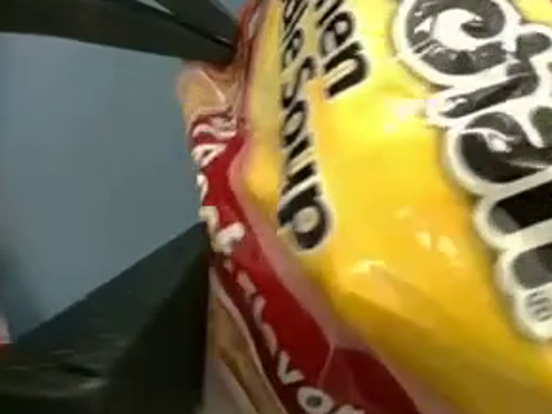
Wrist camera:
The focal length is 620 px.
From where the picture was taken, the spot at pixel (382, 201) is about 7 cm away.
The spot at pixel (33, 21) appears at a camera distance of 14 cm.
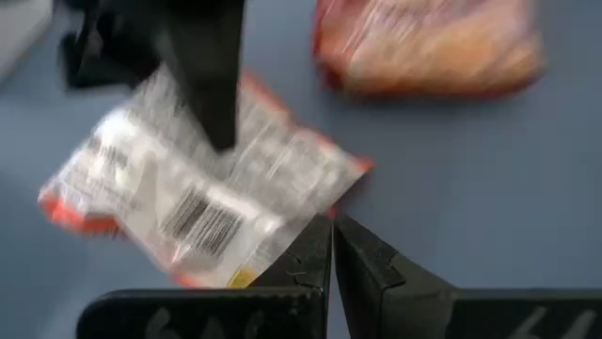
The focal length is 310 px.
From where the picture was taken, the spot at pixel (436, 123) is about 19 cm away.
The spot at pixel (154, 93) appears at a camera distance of 14 cm.
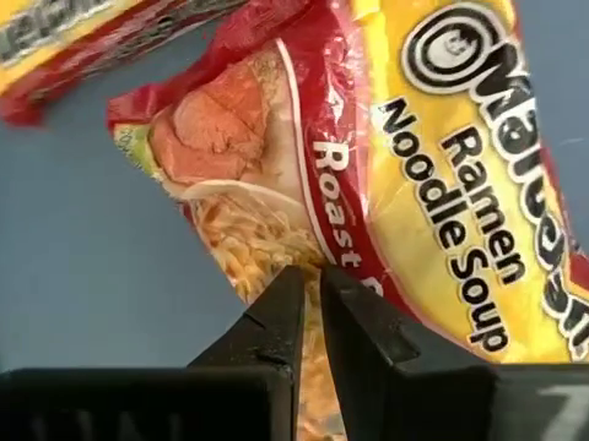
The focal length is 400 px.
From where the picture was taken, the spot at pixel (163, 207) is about 16 cm away.
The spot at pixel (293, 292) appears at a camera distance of 9 cm.
